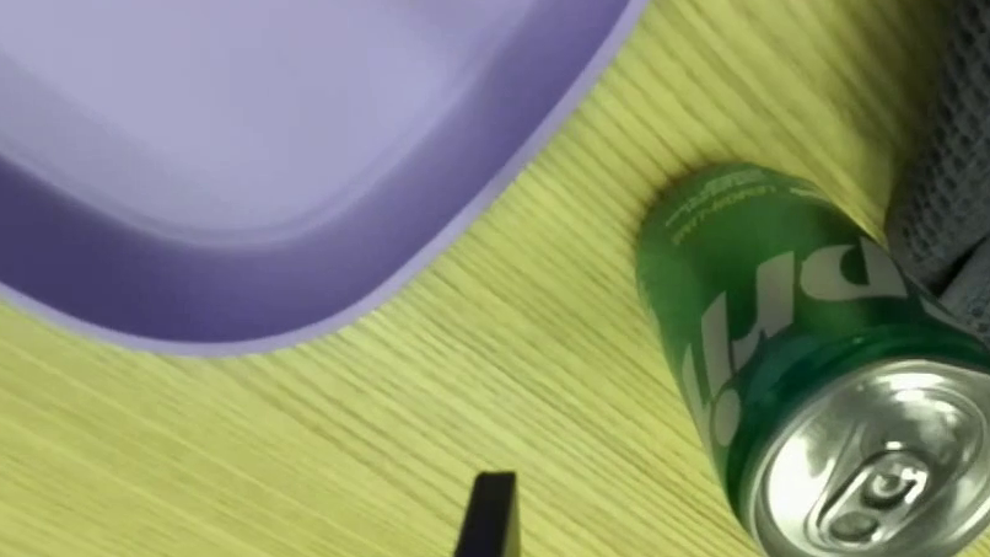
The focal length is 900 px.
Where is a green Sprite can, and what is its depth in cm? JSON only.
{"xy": [854, 401], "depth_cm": 16.4}
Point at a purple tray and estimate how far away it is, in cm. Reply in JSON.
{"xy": [187, 149], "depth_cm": 21.7}
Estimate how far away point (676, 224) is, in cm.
22.6
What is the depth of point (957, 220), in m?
0.240
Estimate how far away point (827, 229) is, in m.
0.202
